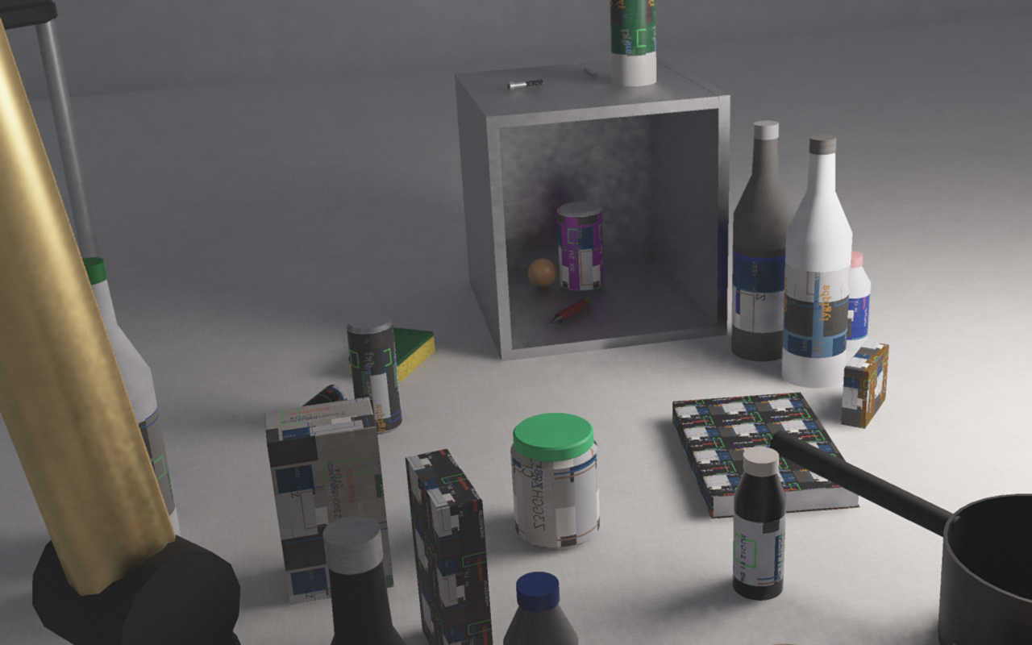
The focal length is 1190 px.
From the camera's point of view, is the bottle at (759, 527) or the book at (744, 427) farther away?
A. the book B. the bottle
A
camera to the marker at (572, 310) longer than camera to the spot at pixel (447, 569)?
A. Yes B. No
A
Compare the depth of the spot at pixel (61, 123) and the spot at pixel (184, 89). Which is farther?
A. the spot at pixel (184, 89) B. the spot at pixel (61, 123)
A
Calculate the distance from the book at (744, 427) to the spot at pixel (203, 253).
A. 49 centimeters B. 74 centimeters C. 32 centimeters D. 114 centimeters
D
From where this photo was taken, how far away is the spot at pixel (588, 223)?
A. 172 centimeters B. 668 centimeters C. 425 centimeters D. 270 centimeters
A
